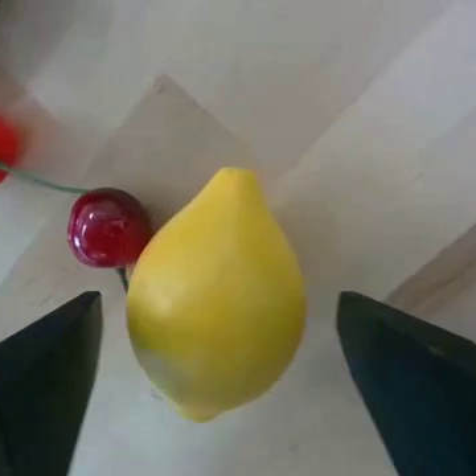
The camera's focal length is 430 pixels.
Find the yellow lemon and give the pixel. Answer: (216,294)
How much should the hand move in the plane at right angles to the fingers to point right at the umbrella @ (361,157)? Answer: I don't see the umbrella anywhere in the frame.
